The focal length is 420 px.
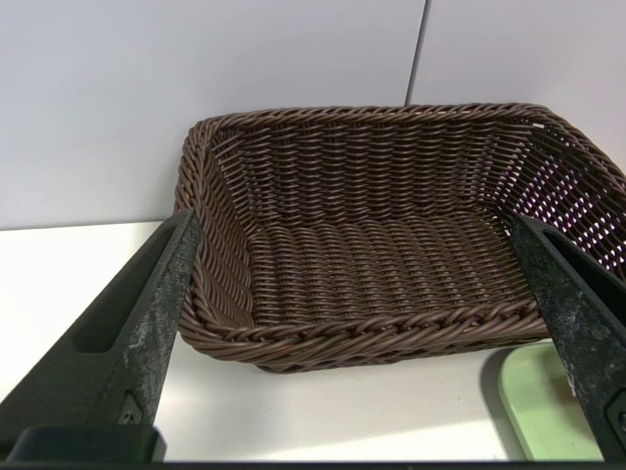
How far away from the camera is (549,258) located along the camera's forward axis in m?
0.099

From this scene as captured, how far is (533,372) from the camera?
0.287 metres

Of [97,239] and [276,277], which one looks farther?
[97,239]

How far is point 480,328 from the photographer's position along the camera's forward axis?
0.202m

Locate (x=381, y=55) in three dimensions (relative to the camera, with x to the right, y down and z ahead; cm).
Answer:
(5.0, -13.0, 30.4)

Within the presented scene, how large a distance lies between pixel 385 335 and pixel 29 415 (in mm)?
158

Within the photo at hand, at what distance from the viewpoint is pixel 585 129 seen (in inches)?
14.68

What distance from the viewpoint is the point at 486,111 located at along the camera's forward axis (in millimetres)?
334

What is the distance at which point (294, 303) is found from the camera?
1.033ft

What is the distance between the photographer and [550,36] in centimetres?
30.9

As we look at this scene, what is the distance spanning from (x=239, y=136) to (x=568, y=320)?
27.0cm

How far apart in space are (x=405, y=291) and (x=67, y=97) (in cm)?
28.5

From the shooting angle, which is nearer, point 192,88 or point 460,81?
point 192,88

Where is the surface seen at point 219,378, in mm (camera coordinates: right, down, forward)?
(-63, 97, 286)

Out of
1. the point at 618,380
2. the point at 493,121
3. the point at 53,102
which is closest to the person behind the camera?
the point at 618,380

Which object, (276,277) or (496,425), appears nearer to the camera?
(496,425)

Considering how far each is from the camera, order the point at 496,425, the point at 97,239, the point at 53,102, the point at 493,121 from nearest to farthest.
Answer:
1. the point at 496,425
2. the point at 53,102
3. the point at 493,121
4. the point at 97,239

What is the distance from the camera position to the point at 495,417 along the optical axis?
27.1 cm

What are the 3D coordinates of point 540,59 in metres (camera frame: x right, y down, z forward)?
(0.176, -0.136, 0.320)

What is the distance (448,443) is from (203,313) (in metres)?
0.175

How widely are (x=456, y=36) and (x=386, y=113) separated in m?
0.072

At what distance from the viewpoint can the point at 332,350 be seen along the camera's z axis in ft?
0.638

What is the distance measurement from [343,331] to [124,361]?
13.7 centimetres
